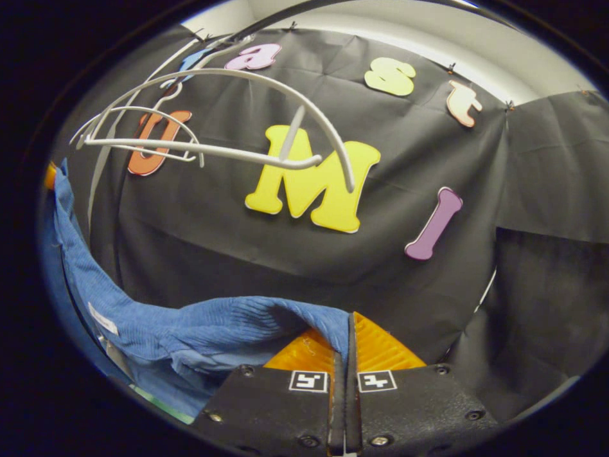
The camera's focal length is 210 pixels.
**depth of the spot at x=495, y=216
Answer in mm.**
about 555 millimetres

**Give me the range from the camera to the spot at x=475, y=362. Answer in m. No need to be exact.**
about 0.43 metres

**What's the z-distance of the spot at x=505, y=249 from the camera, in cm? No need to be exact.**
about 49 centimetres

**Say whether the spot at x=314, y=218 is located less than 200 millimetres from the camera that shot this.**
nope

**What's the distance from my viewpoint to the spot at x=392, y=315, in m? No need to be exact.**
about 0.62 metres

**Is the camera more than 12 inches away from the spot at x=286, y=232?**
yep

